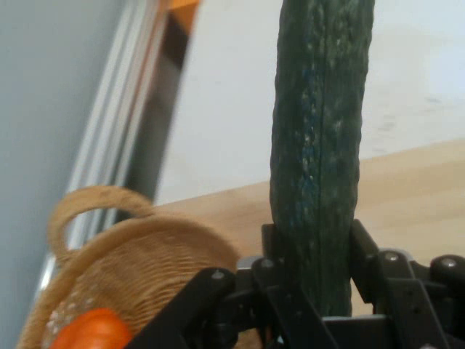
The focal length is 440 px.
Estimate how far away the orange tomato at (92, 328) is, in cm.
41.3
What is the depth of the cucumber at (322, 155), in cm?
16.0
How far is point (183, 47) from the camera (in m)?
0.613
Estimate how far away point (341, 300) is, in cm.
16.7
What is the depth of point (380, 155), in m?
0.383
